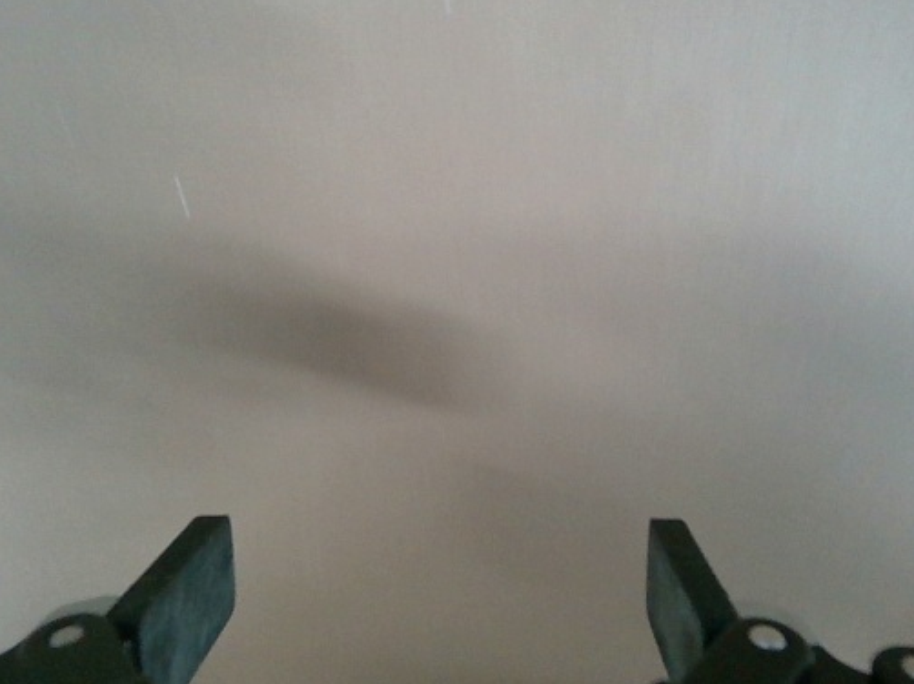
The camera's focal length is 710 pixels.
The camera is 8.1 inches above the work surface.
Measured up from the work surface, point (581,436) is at 0.0 inches.
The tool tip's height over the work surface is 2.8 inches.
